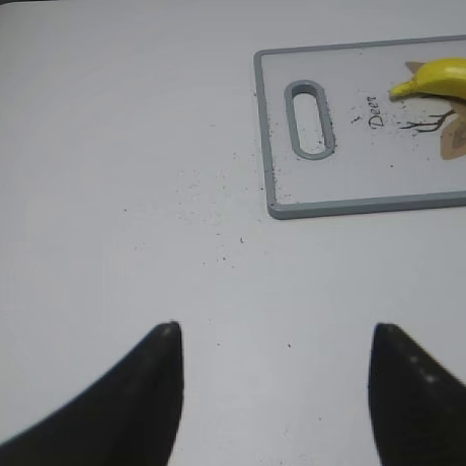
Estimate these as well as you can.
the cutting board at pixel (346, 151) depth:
45 centimeters
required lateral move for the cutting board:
right
